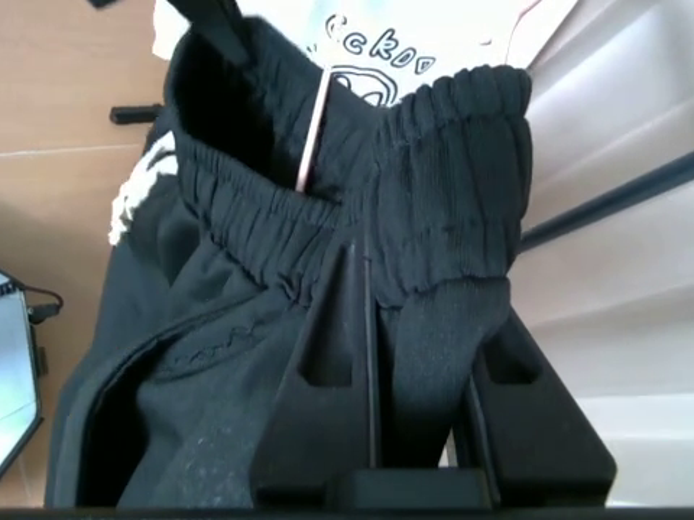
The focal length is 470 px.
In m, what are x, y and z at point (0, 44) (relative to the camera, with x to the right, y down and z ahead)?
(-0.873, -0.546, 1.200)

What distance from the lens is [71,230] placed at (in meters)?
1.135

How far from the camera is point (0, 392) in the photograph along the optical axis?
79.7 cm

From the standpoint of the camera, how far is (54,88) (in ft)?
4.020

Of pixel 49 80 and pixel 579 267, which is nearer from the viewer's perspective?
pixel 579 267

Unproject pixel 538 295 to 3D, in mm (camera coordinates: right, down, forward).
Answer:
(334, 62, 801)

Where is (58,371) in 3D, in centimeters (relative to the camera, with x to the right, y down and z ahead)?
(-62.7, 24.4, 103.3)

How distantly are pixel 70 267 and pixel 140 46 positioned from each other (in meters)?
0.692

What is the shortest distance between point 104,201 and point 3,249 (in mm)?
236

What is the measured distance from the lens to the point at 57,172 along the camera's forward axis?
116.3 centimetres

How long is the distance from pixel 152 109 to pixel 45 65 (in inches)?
10.83

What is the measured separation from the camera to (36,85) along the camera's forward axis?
1207mm

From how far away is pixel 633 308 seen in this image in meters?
0.657

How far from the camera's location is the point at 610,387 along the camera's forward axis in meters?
0.737

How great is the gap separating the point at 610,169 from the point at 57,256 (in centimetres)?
114.8

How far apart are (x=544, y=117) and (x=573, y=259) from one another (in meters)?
0.224

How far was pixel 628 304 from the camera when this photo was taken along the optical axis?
0.662 m

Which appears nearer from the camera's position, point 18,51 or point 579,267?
point 579,267

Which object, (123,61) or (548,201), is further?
(123,61)

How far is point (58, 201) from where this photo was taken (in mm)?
1144

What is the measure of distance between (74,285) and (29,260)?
10.7 centimetres
